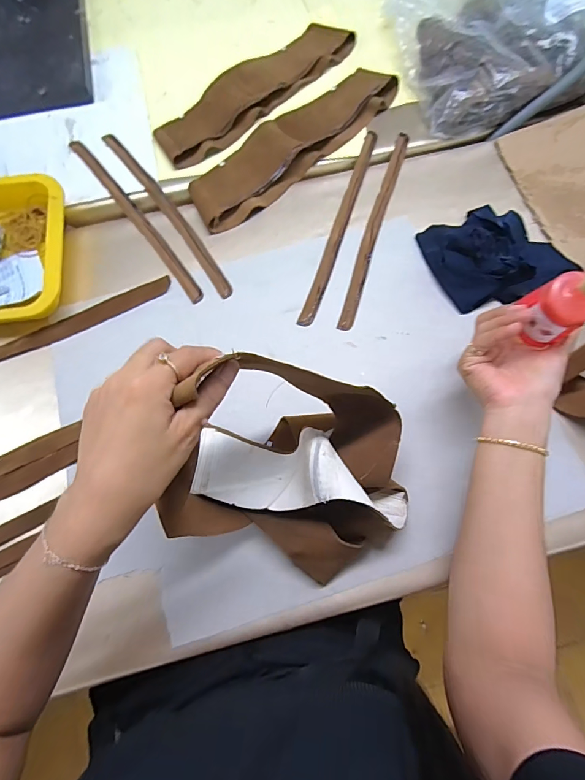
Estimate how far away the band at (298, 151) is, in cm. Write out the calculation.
Edges: (205, 226), (390, 74)
Actual size ≈ 33.7 cm
Size in pixels = sqrt((390 - 205)^2 + (226 - 74)^2) = 239 px
Focal length ≈ 390 px
Distance from the camera = focal length * actual size / size in pixels = 390 * 33.7 / 239 = 55.0 cm
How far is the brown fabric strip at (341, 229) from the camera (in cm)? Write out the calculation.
Edges: (374, 133), (303, 327)
Actual size ≈ 27.4 cm
Size in pixels = sqrt((374 - 303)^2 + (327 - 133)^2) = 207 px
Distance from the camera = focal length * actual size / size in pixels = 390 * 27.4 / 207 = 51.6 cm
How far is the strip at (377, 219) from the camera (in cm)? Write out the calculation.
Edges: (403, 133), (343, 330)
Actual size ≈ 27.4 cm
Size in pixels = sqrt((403 - 343)^2 + (330 - 133)^2) = 206 px
Distance from the camera = focal length * actual size / size in pixels = 390 * 27.4 / 206 = 51.9 cm
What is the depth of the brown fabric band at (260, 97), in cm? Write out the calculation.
Edges: (172, 166), (353, 31)
Actual size ≈ 33.5 cm
Size in pixels = sqrt((353 - 172)^2 + (166 - 31)^2) = 226 px
Distance from the camera = focal length * actual size / size in pixels = 390 * 33.5 / 226 = 57.8 cm
